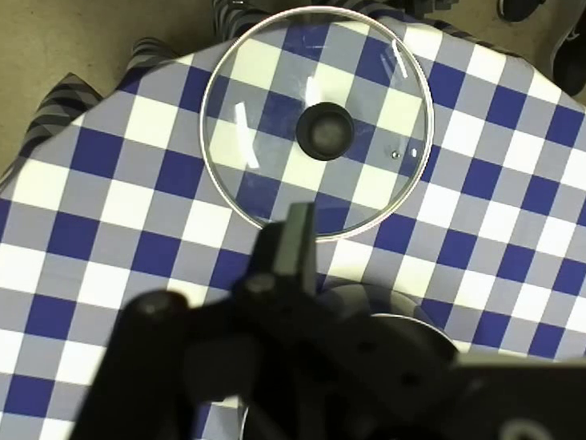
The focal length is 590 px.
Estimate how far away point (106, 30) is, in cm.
128.2
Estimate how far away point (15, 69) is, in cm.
125.4
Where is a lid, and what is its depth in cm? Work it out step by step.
Pixel: (315, 112)
Opposite edges: (205, 94), (430, 148)
Size in pixels = sqrt((430 - 205)^2 + (148 - 94)^2) = 231 px
True size ≈ 24.4 cm
Depth = focal length * true size / size in pixels = 590 * 24.4 / 231 = 62.3 cm
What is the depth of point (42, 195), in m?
0.574
